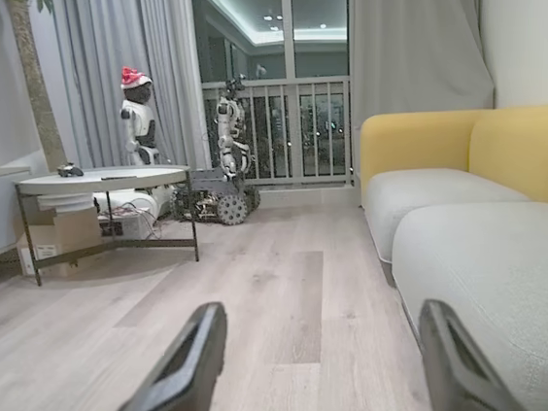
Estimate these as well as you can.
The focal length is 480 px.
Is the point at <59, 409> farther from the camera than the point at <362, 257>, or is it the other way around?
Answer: the point at <362, 257>
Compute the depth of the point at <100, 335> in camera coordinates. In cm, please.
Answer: 162 cm
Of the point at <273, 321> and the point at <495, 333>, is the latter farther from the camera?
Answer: no
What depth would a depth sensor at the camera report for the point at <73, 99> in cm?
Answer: 352 cm
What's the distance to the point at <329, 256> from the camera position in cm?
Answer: 230 cm
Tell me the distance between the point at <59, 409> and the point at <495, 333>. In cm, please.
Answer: 105 cm
